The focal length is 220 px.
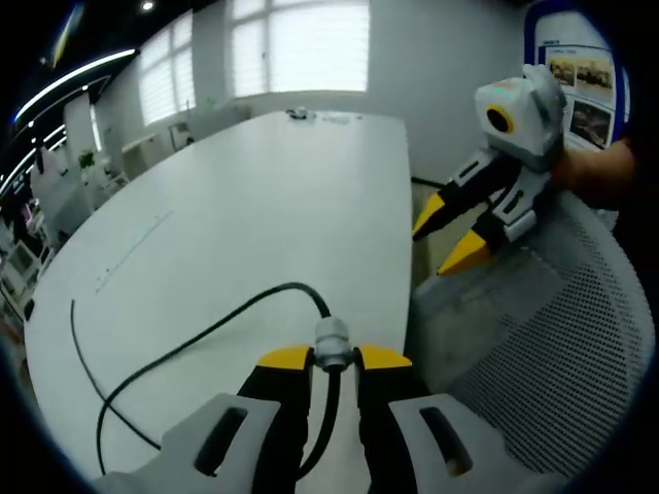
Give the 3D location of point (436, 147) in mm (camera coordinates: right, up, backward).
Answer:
(1053, 1034, -1864)

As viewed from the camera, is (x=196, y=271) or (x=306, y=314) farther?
(x=196, y=271)

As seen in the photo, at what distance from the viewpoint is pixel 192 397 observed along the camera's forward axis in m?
0.170

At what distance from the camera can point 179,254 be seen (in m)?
0.339

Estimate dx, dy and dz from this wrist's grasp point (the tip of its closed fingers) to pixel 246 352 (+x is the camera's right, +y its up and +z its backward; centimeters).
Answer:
(-10.7, -6.6, -11.0)

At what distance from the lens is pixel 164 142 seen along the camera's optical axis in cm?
214.6

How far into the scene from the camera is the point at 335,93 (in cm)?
177.4

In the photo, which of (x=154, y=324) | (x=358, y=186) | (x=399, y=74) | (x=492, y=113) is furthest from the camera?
(x=399, y=74)

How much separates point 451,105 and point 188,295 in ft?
7.688

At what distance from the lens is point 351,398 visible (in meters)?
0.191

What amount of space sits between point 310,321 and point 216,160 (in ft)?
2.501

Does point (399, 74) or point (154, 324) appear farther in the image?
point (399, 74)

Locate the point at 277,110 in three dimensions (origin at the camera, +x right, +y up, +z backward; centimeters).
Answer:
(-60.9, 152.8, -199.3)

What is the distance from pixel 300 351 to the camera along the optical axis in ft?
0.325

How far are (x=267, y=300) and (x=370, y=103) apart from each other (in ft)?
7.056

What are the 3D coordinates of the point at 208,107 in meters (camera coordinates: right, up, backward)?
(-1.578, 1.801, -1.993)

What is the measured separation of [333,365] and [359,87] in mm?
2322

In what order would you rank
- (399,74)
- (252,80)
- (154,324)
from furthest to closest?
1. (252,80)
2. (399,74)
3. (154,324)

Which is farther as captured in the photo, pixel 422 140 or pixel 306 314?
pixel 422 140

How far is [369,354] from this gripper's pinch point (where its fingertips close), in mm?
27

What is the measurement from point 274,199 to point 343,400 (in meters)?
0.424

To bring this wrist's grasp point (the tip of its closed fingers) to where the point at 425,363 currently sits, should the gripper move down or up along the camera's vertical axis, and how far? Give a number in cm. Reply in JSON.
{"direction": "down", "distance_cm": 8.5}

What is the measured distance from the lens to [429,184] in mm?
2155

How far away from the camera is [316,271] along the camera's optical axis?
12.78 inches

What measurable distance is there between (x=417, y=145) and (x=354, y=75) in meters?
0.962

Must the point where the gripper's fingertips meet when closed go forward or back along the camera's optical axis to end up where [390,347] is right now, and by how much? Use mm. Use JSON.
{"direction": "forward", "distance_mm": 121}

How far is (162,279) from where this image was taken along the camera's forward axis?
0.294 metres
